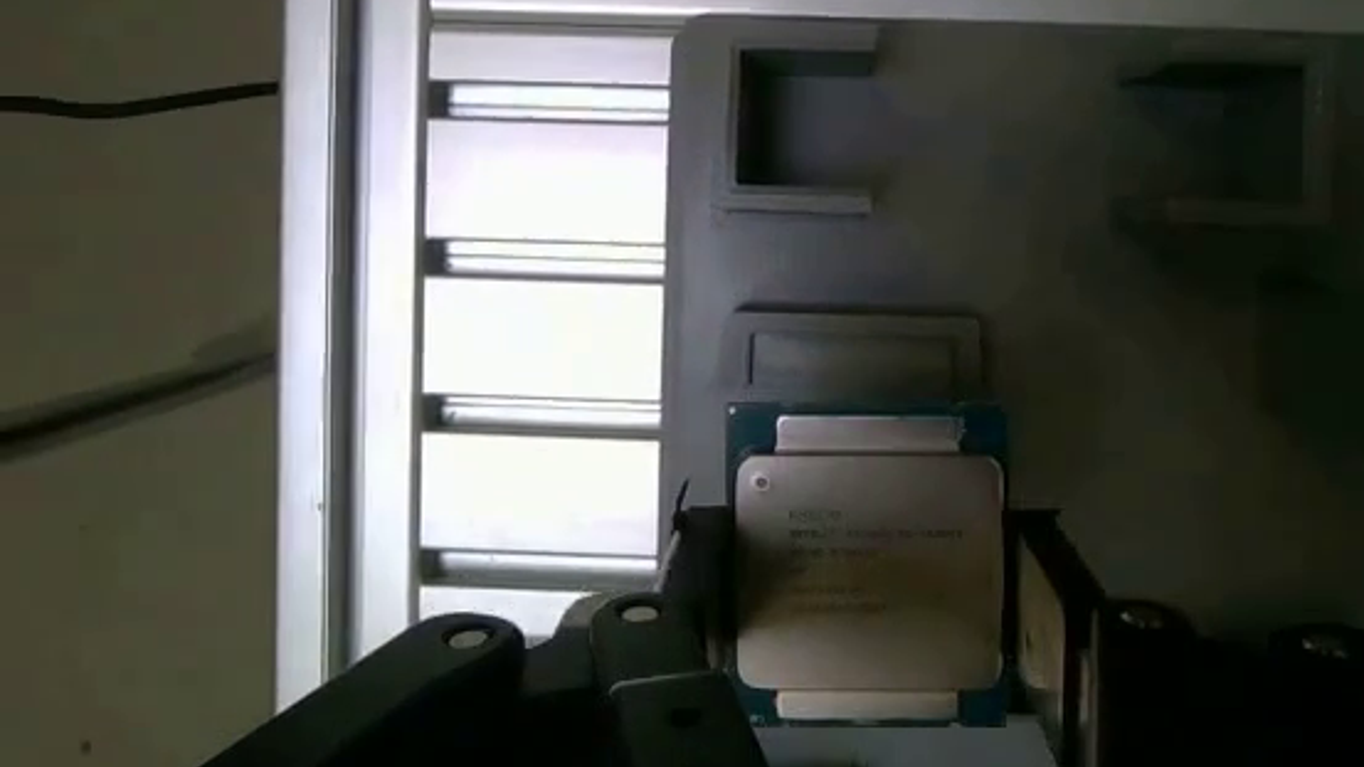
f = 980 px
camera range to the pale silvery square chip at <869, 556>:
6 inches
